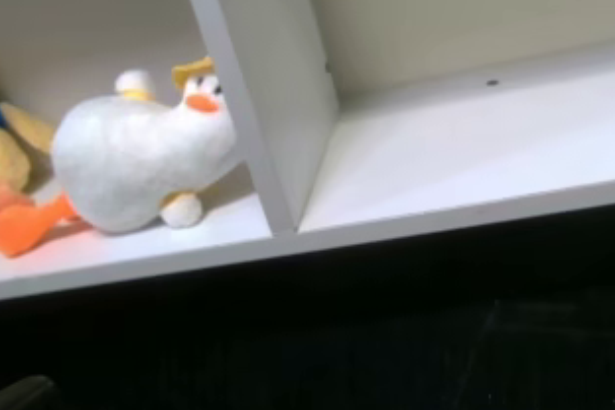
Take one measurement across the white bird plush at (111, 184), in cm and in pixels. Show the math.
Physical size ≈ 7.4 cm
Endpoints: (97, 99), (120, 231)
Size in the image = √((120 - 97)² + (231 - 99)²) = 134 px
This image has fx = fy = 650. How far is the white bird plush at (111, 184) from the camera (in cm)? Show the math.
Distance = focal length × physical size / size in the image = 650 × 7.4 / 134 = 35.9 cm
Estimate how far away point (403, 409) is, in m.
0.320
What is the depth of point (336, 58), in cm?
48.1
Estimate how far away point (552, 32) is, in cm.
46.7
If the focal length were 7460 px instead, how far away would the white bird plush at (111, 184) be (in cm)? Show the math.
Distance = focal length × physical size / size in the image = 7460 × 7.4 / 134 = 412.0 cm
